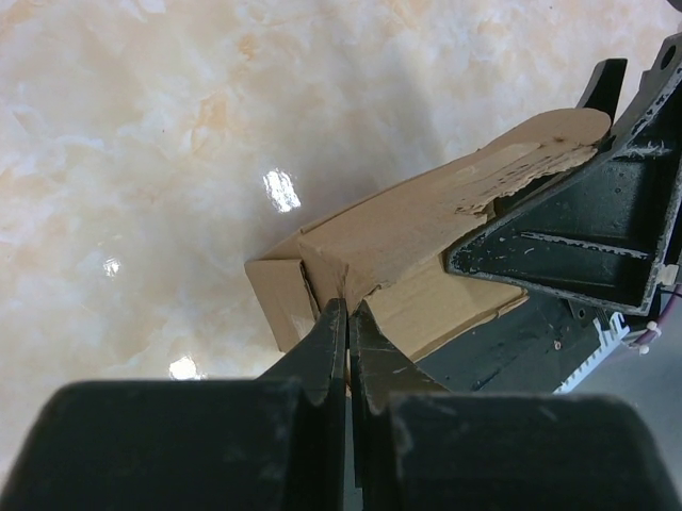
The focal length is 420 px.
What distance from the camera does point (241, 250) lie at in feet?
0.83

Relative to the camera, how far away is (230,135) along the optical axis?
24.8cm

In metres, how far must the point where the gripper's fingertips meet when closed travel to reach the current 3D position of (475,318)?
0.08

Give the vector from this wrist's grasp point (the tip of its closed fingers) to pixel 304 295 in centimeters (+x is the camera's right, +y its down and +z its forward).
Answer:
(-1.9, -0.2, 3.0)

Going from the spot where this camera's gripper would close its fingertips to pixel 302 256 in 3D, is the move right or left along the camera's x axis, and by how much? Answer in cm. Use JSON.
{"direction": "left", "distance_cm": 1.9}

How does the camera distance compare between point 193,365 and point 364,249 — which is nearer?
point 364,249

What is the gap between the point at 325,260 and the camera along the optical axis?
0.486 feet

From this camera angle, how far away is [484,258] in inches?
7.31

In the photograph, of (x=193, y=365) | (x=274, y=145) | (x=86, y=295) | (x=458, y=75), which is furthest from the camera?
(x=458, y=75)

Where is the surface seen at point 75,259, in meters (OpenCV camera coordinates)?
(-0.141, 0.002, 0.214)

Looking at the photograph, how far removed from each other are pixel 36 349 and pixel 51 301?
0.03 metres

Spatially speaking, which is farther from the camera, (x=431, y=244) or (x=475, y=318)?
(x=475, y=318)

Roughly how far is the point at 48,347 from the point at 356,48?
0.26 metres

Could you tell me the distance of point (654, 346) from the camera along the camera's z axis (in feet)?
1.45

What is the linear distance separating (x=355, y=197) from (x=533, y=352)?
209mm

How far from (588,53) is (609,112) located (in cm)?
23.3

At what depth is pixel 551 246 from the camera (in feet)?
0.57

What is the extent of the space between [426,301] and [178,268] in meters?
0.14

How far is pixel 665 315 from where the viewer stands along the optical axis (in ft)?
1.45

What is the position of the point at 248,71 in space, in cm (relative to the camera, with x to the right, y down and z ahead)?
(-6.0, -11.3, 25.3)

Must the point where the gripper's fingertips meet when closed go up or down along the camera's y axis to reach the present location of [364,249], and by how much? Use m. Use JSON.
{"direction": "up", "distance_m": 0.021}

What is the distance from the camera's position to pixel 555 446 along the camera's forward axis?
31 mm

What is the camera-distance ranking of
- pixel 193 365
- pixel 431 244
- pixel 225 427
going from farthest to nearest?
pixel 193 365, pixel 431 244, pixel 225 427

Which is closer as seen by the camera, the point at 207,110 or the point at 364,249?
the point at 364,249

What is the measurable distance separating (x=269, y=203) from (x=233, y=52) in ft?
0.30

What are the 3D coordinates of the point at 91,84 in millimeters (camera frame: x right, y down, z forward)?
(-134, -90, 216)

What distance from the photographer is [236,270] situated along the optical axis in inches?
9.85
